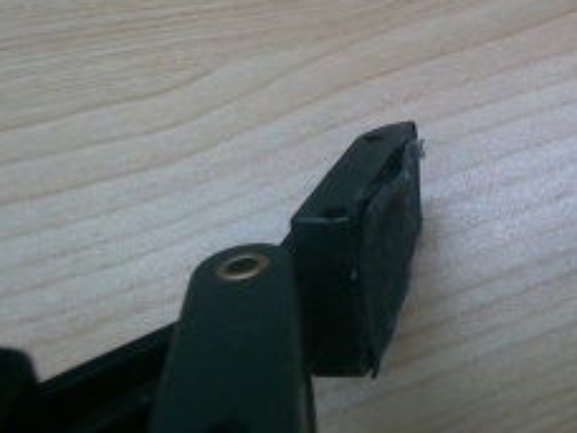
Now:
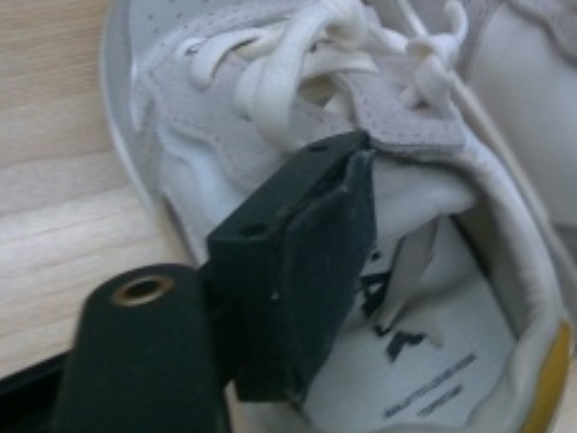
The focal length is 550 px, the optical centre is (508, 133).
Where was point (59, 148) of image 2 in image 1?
out of view
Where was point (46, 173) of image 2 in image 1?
out of view
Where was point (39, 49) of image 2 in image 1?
out of view
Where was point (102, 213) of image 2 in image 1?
out of view
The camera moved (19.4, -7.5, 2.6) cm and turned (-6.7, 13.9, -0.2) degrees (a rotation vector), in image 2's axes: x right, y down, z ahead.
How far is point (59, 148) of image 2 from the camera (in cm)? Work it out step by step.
In image 1: out of view, so can't triangulate
Depth by eye ~ 14.6 cm
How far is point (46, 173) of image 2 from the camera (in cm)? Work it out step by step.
In image 1: out of view, so can't triangulate
Depth by eye ~ 14.3 cm
